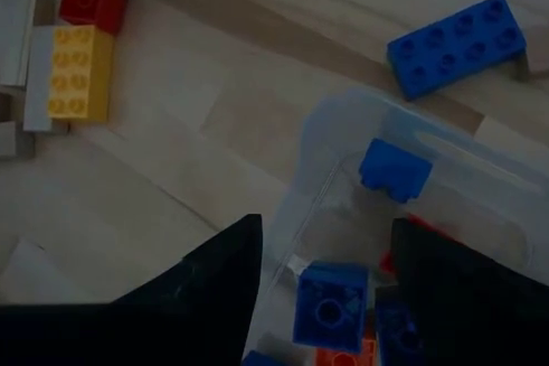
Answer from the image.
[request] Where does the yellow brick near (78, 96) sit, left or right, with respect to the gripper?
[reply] left
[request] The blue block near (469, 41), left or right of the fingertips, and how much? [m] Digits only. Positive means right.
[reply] 0.080
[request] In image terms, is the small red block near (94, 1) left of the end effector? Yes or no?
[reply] Yes
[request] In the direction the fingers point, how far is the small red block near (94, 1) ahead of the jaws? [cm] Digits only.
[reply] 16.7
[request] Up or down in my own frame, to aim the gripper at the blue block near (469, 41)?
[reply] up
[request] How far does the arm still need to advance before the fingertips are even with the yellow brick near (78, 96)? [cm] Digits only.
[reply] 14.7
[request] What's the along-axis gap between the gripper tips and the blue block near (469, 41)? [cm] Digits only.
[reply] 10.7
